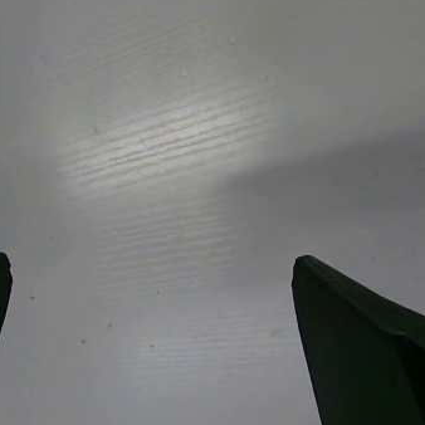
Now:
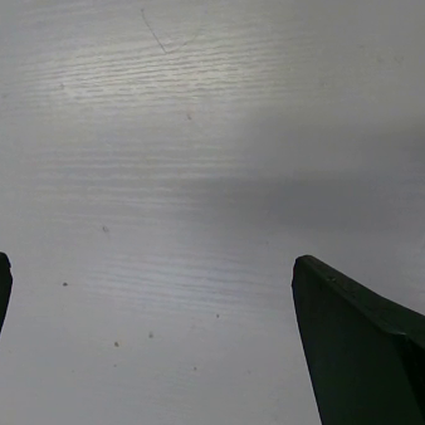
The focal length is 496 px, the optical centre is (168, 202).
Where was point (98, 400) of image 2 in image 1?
[81, 399]
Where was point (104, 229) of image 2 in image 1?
[52, 239]
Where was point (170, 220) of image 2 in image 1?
[99, 217]
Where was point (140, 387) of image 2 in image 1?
[111, 377]
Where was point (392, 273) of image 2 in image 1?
[280, 214]
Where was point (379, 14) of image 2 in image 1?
[207, 12]
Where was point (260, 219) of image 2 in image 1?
[167, 197]
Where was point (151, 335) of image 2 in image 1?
[109, 324]
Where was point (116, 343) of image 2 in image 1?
[83, 340]
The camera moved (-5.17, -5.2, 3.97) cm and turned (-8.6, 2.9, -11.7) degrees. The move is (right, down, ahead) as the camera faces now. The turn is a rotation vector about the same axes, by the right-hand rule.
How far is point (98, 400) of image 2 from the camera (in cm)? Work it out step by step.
Match in image 1: (81, 399)
Lens distortion: small
With the camera's turn undone = (81, 399) rotated by (8.6, -2.9, 11.7) degrees = (30, 296)
Disparity in y = 296 - 400 = -104 px
Pixels from centre = 296 - 202 = 94 px
Depth = (focal length * move down - pixels from centre * move ahead) / disparity = (496 * (-5.2) - 94 * 3.97) / (-104) = (-2579.2 - 373.18) / (-104) = -2952.38 / (-104) = 28.4 cm
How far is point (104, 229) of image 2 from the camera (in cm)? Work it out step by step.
Match in image 1: (52, 239)
Lens distortion: small
With the camera's turn undone = (52, 239) rotated by (8.6, -2.9, 11.7) degrees = (27, 138)
Disparity in y = 138 - 229 = -91 px
Pixels from centre = 138 - 202 = -64 px
Depth = (focal length * move down - pixels from centre * move ahead) / disparity = (496 * (-5.2) - (-64) * 3.97) / (-91) = (-2579.2 - (-254.08)) / (-91) = -2325.12 / (-91) = 25.6 cm
